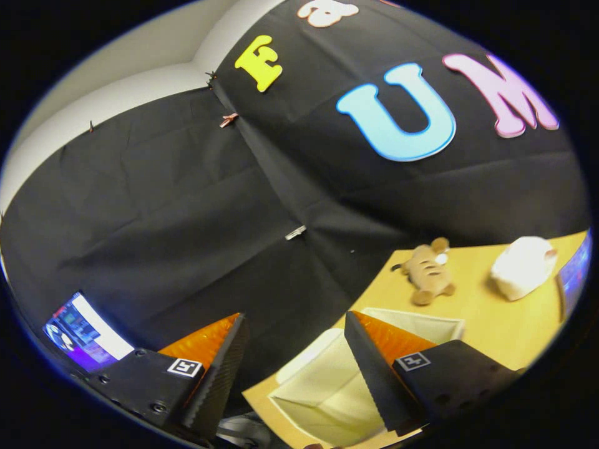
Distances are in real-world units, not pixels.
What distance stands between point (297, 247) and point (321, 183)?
0.351m

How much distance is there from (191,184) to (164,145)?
302mm

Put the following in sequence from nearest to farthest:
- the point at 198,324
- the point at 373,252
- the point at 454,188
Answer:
1. the point at 454,188
2. the point at 198,324
3. the point at 373,252

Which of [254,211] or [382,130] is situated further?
[254,211]

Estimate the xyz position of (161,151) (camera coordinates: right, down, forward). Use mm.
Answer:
(-657, -413, 759)

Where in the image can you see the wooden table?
(502,324)

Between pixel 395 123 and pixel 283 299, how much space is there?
34.38 inches

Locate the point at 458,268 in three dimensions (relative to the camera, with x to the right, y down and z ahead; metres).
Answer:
(0.464, 0.139, 0.448)

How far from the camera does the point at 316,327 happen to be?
0.832 meters

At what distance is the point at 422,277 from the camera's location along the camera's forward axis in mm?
445

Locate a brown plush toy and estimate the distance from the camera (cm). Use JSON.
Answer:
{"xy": [427, 271], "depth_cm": 44.3}

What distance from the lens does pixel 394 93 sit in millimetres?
439

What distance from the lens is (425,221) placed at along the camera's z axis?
2.082ft

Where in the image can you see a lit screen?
(574, 274)

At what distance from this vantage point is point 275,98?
0.748 meters

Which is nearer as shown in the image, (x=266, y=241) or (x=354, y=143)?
(x=354, y=143)

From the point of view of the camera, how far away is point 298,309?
2.735ft

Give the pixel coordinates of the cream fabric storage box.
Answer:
(327, 380)

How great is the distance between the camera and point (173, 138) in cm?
80.4

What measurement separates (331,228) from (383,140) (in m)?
0.510

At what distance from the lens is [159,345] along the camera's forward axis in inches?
21.44
